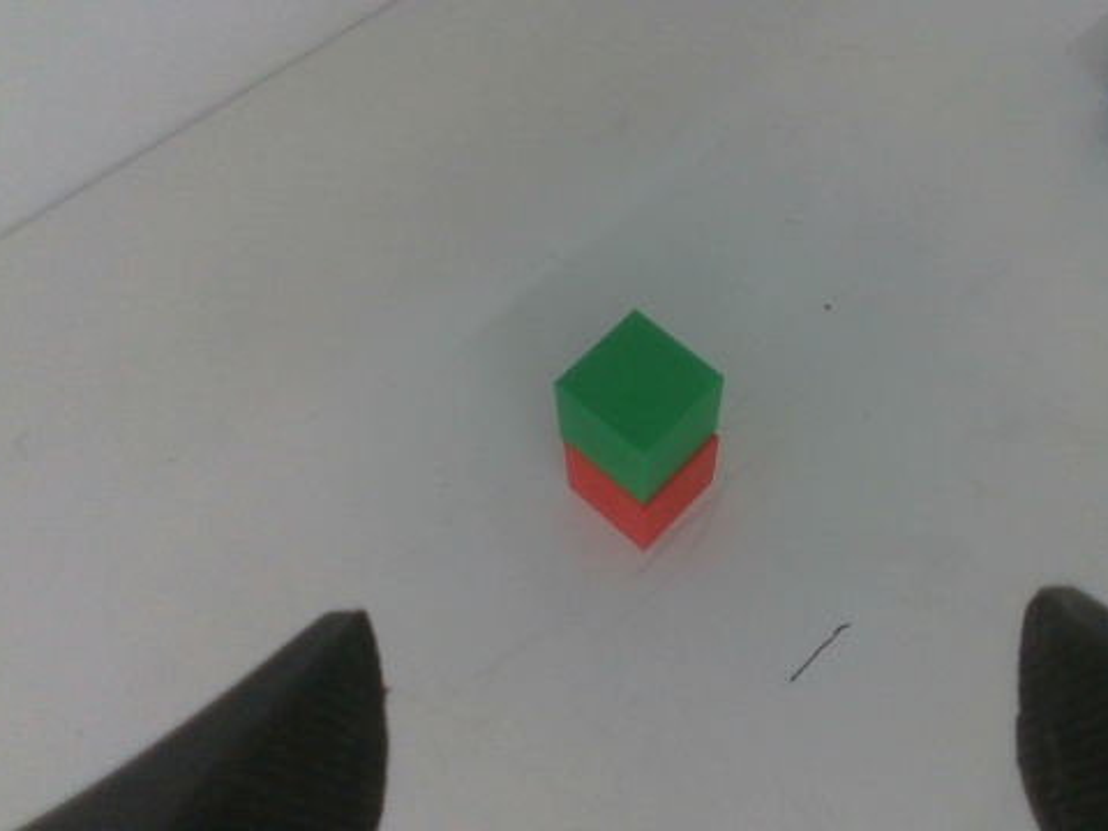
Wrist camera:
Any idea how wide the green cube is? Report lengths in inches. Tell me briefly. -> Something like 2.5 in.
